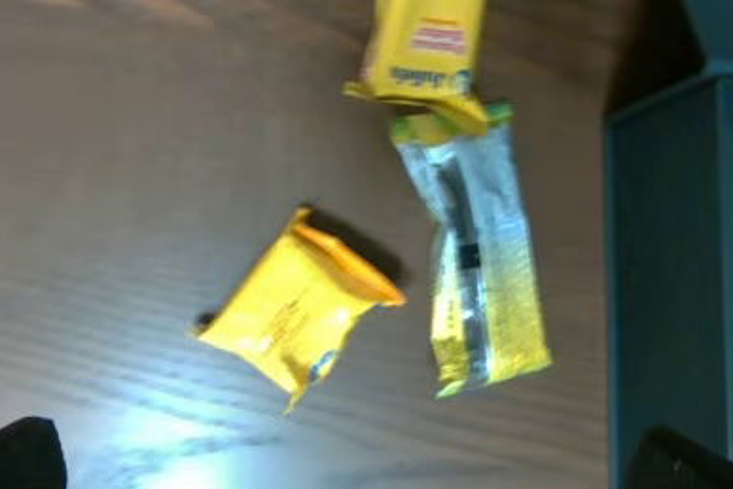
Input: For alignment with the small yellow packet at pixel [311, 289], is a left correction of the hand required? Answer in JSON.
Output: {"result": true}
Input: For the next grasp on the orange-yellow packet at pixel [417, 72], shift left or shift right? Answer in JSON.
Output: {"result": "right"}
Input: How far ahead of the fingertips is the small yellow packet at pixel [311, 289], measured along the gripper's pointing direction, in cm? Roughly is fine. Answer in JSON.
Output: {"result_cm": 15}
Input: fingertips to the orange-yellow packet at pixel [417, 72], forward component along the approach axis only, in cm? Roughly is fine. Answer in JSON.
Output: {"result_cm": 19}
